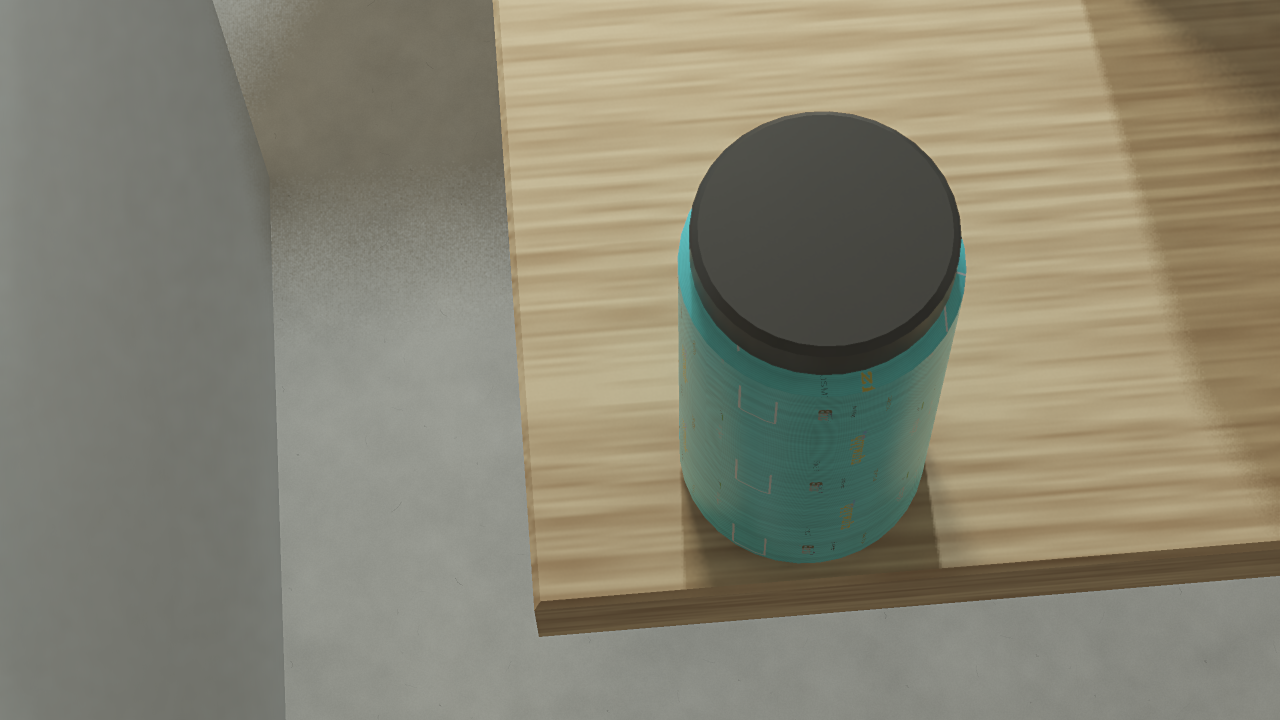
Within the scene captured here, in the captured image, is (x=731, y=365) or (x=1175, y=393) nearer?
(x=731, y=365)

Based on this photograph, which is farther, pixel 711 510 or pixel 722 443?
pixel 711 510

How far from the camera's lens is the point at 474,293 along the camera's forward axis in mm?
1653

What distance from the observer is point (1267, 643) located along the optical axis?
61.36 inches

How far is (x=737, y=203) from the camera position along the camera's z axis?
2.118 ft

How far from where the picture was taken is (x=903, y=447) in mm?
704

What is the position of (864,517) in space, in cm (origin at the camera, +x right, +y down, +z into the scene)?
(6.2, 4.3, 73.8)

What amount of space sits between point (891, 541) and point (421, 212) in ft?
3.076

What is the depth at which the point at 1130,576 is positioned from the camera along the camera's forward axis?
78.4 centimetres

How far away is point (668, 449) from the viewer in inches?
30.89

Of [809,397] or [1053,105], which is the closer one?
[809,397]

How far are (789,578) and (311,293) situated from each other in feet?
3.036

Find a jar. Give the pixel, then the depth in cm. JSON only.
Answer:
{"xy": [814, 332], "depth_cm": 63.2}

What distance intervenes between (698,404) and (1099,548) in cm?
14.4

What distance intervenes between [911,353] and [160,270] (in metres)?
0.649

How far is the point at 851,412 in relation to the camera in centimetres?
65.9

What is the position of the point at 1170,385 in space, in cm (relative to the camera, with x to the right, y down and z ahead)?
(15.6, 0.7, 79.0)

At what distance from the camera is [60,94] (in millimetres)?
1026
